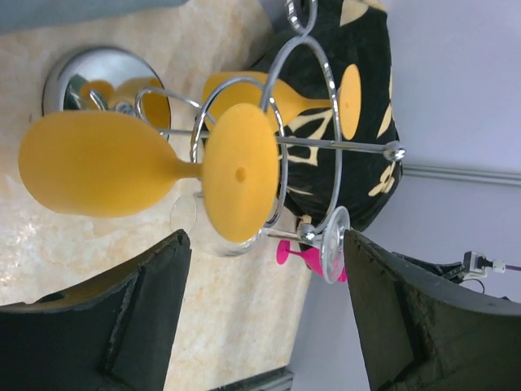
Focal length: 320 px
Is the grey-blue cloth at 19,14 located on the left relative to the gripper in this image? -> Yes
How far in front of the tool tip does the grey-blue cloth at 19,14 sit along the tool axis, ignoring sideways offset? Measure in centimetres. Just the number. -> 19.4
